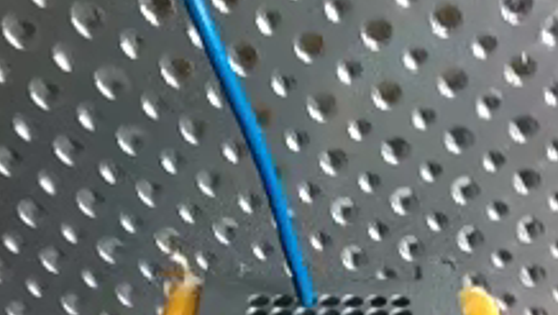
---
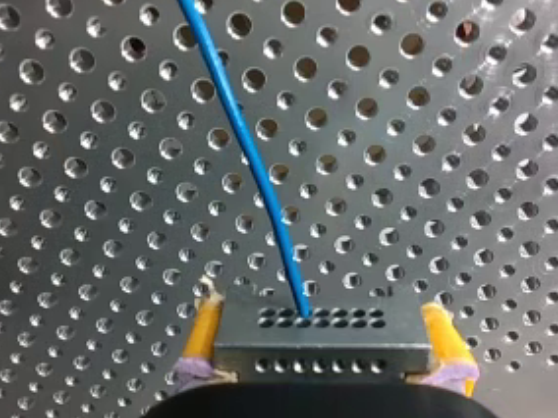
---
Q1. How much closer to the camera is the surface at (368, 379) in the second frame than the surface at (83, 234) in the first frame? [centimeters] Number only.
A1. 15.2

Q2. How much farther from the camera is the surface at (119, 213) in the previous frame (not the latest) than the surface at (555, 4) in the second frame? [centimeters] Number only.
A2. 4.7

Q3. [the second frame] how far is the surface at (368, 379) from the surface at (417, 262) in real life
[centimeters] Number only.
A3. 16.1

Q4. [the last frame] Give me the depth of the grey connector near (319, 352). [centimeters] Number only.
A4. 10.8

